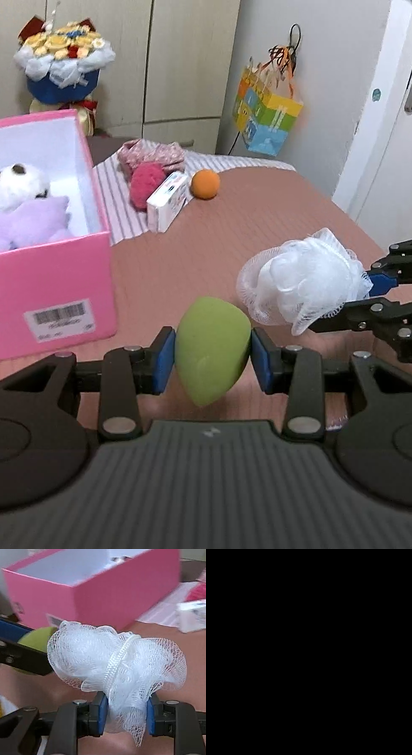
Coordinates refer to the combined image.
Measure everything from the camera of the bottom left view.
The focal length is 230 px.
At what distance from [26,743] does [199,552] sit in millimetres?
1142

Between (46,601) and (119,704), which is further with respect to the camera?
(46,601)

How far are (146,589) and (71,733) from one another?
33.2cm

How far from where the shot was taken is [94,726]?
0.097 meters

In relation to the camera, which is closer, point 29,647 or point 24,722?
point 24,722

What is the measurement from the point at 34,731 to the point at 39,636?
0.117 metres

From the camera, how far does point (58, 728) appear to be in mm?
79

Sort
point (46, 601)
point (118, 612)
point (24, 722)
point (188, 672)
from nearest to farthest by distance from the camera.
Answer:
point (24, 722) < point (188, 672) < point (46, 601) < point (118, 612)

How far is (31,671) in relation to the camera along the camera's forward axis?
0.576ft

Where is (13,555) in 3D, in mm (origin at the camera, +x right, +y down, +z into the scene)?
(-679, -702, 1513)

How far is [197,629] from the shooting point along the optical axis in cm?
33.6

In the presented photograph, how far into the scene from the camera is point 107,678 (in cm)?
12.9

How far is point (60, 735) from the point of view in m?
0.075

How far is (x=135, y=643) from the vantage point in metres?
0.138

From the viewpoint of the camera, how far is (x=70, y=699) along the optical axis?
0.268 meters

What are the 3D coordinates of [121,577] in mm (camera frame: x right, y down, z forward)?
(25, -103, 309)

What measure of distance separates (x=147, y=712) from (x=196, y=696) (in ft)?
0.505
